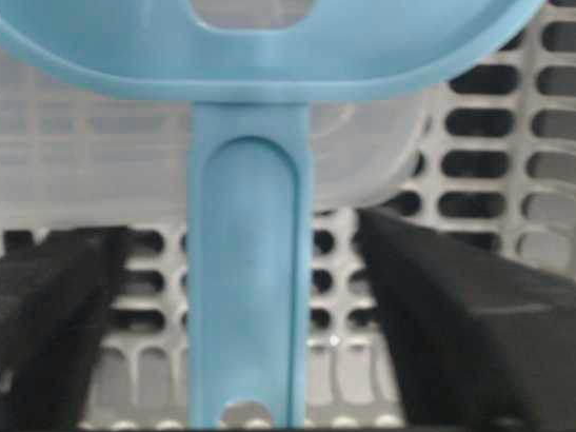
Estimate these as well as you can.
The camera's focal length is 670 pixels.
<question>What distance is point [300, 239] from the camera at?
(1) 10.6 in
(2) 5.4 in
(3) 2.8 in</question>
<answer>(2) 5.4 in</answer>
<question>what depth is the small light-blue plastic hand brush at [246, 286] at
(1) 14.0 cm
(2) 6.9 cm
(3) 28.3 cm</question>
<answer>(1) 14.0 cm</answer>
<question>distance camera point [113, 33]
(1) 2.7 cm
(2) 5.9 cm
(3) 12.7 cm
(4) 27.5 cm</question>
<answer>(3) 12.7 cm</answer>
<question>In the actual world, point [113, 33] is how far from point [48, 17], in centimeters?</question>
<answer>1.2 cm</answer>
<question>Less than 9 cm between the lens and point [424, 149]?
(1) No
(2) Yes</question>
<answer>(1) No</answer>
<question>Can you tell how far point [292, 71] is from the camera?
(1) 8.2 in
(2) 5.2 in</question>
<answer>(2) 5.2 in</answer>
